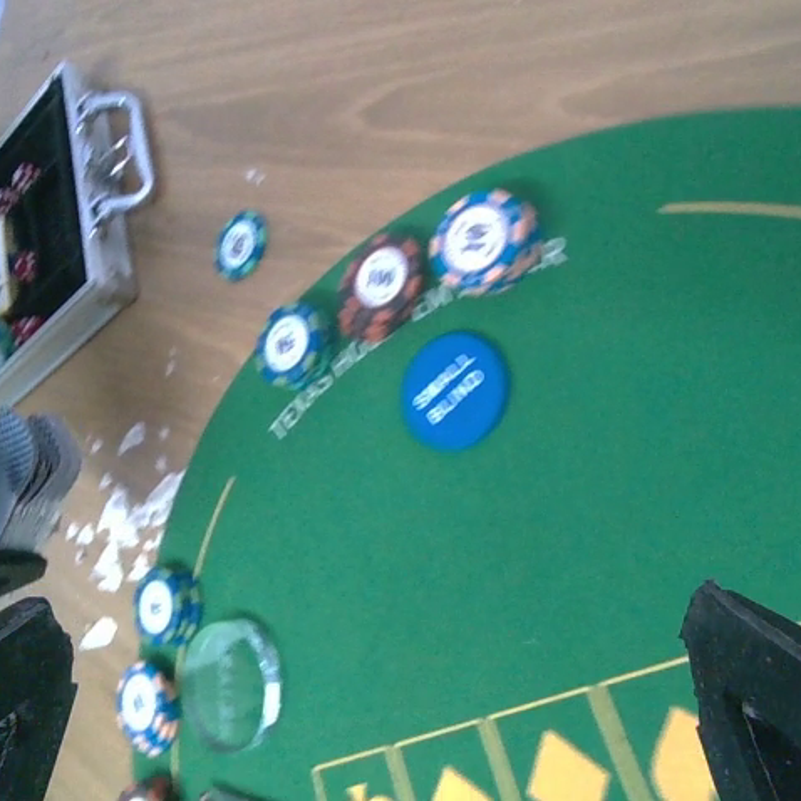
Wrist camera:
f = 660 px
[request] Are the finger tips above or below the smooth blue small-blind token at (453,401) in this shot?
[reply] Below.
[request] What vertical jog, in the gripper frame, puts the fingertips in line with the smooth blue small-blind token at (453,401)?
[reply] 4.6 centimeters down.
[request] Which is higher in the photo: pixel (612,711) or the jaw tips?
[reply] The jaw tips.
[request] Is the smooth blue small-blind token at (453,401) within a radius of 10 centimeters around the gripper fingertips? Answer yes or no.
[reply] No.
